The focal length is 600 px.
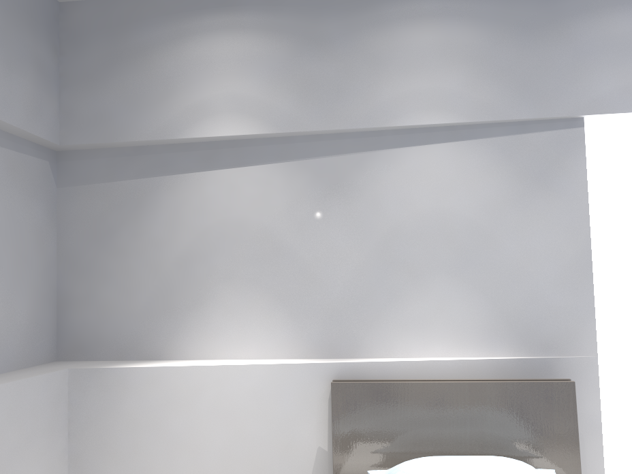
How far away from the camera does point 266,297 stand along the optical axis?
2967 mm

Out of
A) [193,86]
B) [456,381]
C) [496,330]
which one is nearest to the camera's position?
[456,381]

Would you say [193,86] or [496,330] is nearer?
[496,330]

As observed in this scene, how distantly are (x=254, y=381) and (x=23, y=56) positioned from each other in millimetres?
1837

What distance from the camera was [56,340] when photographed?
3.10 meters

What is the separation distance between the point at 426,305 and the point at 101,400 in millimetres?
1581

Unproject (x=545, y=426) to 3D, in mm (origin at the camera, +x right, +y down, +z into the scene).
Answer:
(962, 795, 2533)

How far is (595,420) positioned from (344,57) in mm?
2038

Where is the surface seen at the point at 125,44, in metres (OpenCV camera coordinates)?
(-0.97, -0.98, 3.06)

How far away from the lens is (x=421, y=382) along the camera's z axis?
8.61ft

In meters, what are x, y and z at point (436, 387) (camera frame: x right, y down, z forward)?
(0.52, 0.65, 2.61)

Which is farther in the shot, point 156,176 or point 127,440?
point 156,176

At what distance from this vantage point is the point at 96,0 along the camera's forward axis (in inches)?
122

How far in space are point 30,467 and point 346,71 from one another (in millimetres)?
2260

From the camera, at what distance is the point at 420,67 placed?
2.90 metres

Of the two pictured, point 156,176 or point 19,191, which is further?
point 156,176

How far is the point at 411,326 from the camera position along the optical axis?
9.39 ft

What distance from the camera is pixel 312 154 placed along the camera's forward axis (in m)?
2.99

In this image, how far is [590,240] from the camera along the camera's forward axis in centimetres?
278

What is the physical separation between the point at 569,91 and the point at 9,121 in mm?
2529

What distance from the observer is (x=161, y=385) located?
2.77 m

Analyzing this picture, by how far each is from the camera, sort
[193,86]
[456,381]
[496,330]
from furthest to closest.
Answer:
[193,86] > [496,330] > [456,381]

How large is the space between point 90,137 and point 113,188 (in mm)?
282
